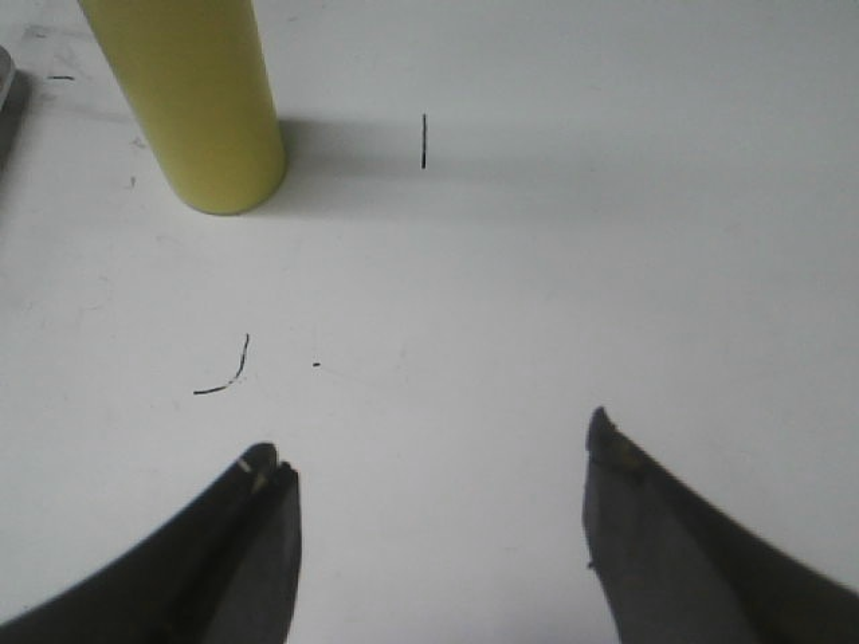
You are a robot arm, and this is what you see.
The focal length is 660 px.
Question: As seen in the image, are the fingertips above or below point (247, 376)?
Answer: In the image, the fingertips are below point (247, 376).

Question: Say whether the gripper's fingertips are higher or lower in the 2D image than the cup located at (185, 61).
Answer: The gripper's fingertips are lower in the 2D image.

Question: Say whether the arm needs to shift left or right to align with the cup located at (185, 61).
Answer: Left, I think.

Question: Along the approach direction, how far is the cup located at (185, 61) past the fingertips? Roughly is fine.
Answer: Still 17 centimetres.

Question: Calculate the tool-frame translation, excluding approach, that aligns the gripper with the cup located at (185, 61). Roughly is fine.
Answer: Move the gripper 10 centimetres left and 7 centimetres up.

